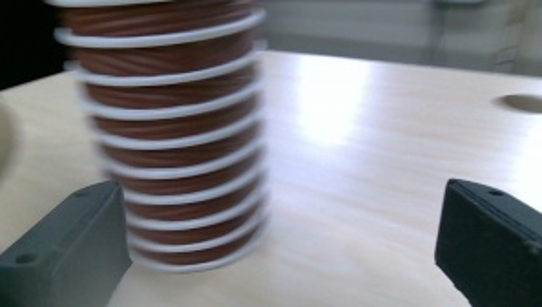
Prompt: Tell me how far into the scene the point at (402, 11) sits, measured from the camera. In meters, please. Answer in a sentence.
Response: The point at (402, 11) lies at roughly 1.408 m from the camera.

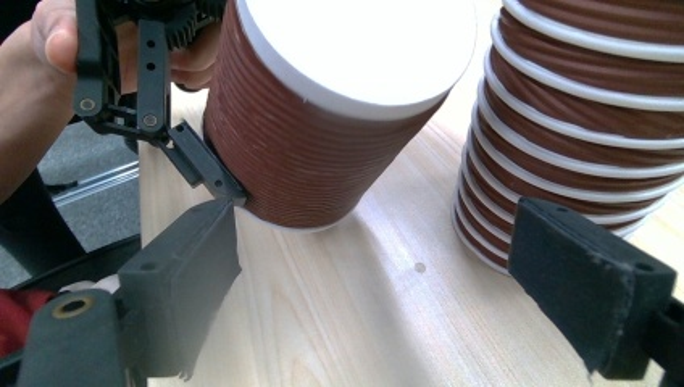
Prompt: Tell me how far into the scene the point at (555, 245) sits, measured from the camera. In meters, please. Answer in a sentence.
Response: The point at (555, 245) lies at roughly 0.080 m from the camera.

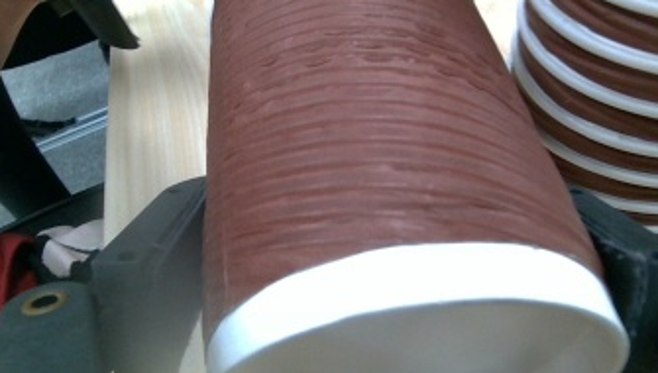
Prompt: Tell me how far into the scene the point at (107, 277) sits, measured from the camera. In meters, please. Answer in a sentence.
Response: The point at (107, 277) lies at roughly 0.057 m from the camera.

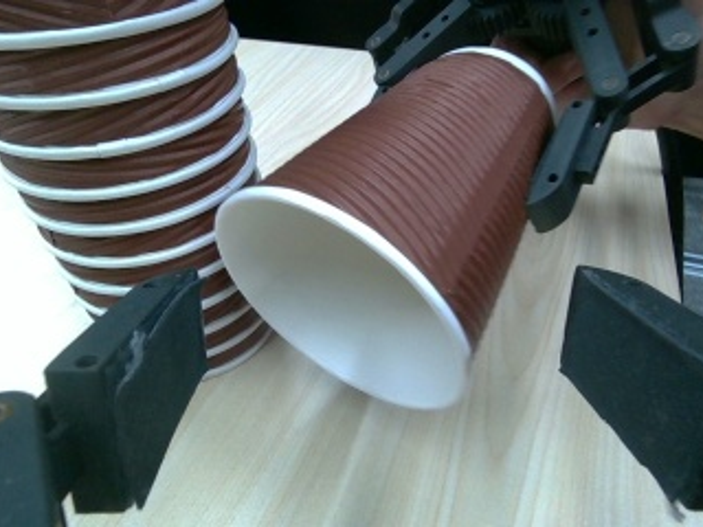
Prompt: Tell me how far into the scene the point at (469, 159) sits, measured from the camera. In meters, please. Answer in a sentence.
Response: The point at (469, 159) lies at roughly 0.127 m from the camera.

